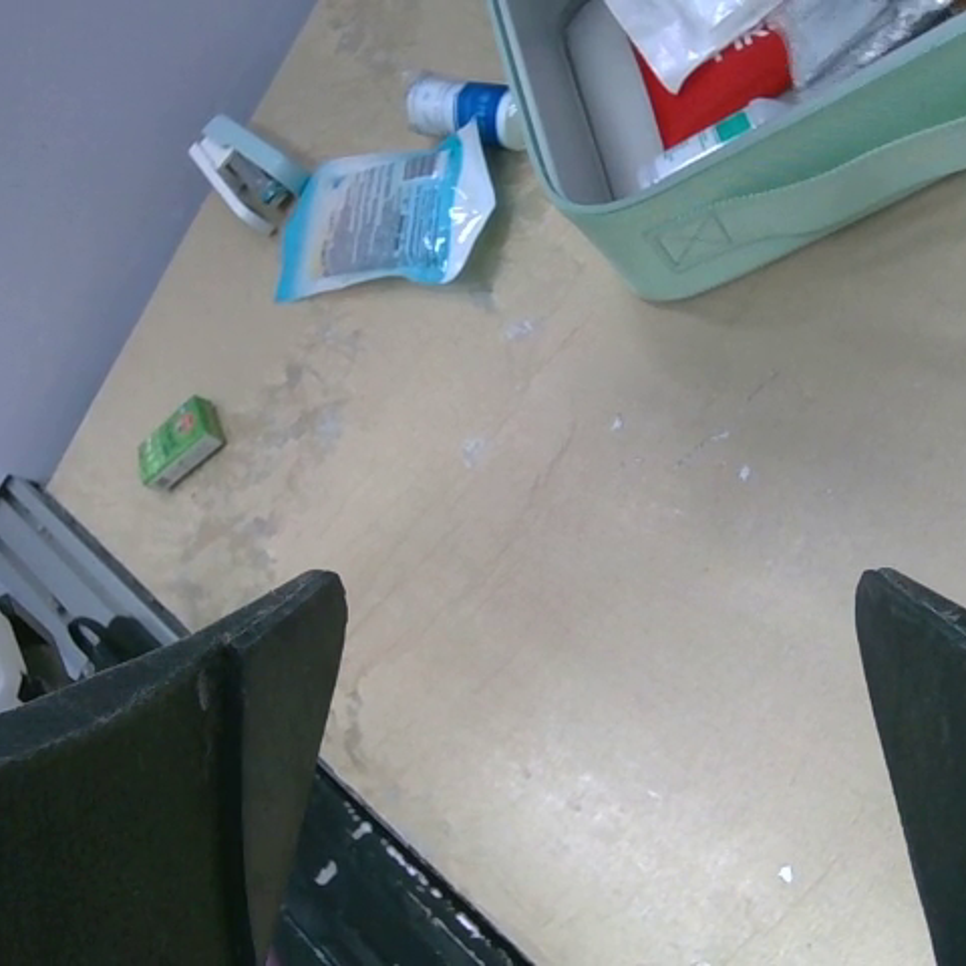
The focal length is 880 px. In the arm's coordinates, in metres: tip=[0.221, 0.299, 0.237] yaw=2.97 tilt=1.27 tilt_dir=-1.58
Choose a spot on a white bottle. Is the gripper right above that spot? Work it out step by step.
White bottle: pixel (451, 101)
Where the gripper would land: (872, 707)
Gap right in the image ~ -0.190 m
Gap up in the image ~ 0.341 m
Image right, in the arm's axes = (cos(yaw), sin(yaw)) = (cos(2.97), sin(2.97)) = (-0.985, 0.171)
Image up, in the arm's axes = (-sin(yaw), cos(yaw)) = (-0.171, -0.985)
Move = gap right * image right + gap up * image up = -0.190 * (-0.985, 0.171) + 0.341 * (-0.171, -0.985) = (0.129, -0.368) m
Goal = tip + move = (0.221, 0.299) + (0.129, -0.368) = (0.350, -0.069) m
Length of the move = sqrt(0.129**2 + (-0.368)**2) = 0.390 m
Lined up (within 0.02 m)? 0.390 >= 0.02, so no
